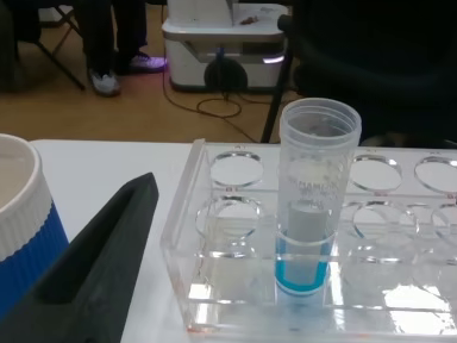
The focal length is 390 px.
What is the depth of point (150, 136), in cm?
159.7
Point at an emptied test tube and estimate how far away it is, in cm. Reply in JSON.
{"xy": [319, 120], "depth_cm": 15.1}
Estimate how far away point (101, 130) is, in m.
1.63
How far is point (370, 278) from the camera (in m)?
0.23
